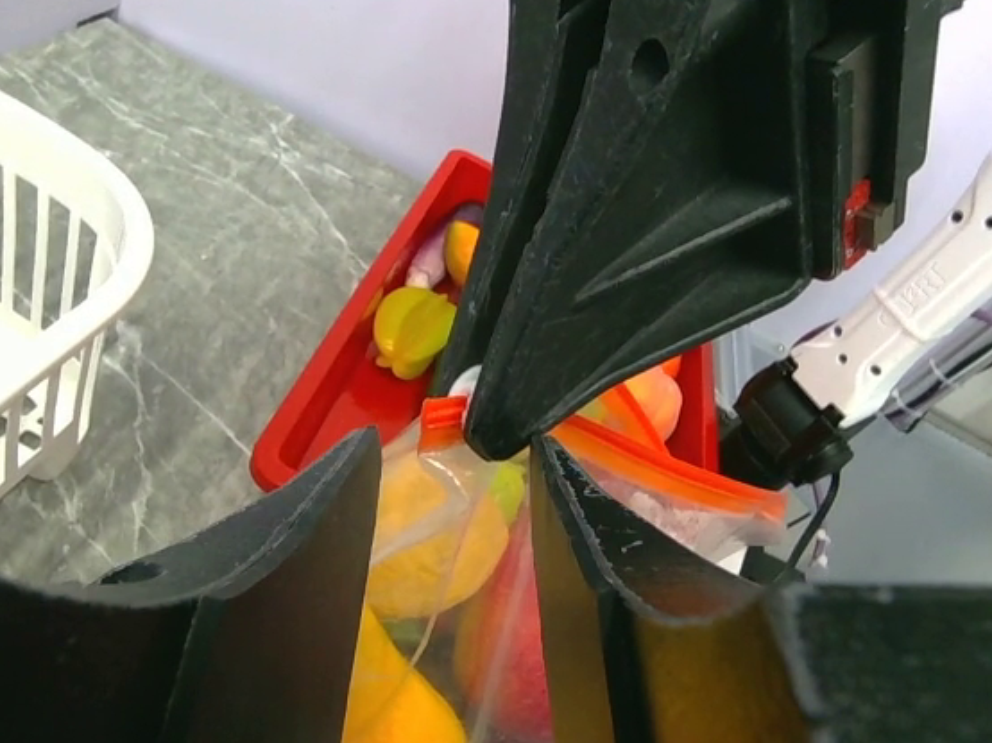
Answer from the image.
How far is the zipper at (672, 484) from where the fingertips are? Round it.

About 15 cm.

